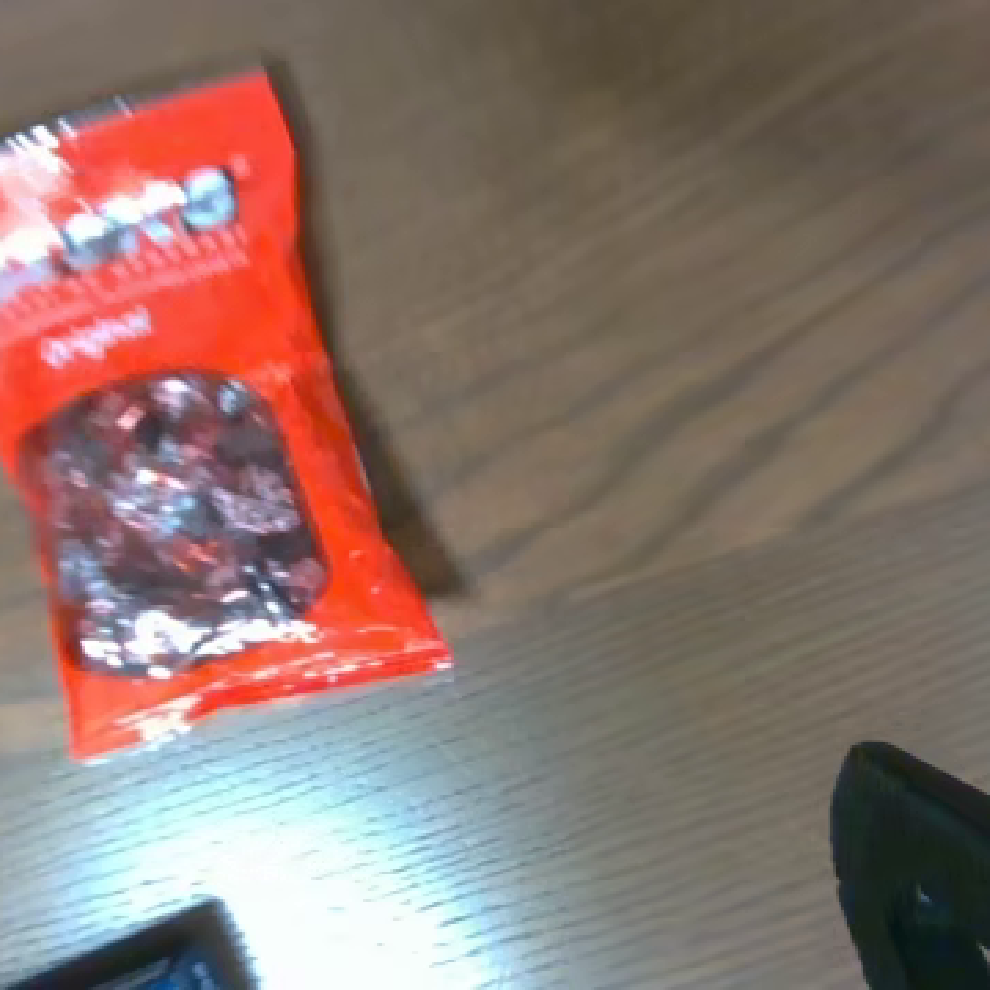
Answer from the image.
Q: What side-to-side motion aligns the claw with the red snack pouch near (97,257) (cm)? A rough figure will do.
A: Left by 8 centimeters.
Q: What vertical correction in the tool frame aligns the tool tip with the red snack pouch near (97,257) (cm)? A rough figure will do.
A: Up by 3 centimeters.
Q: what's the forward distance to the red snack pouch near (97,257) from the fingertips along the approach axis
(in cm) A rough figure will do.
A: 17 centimeters.
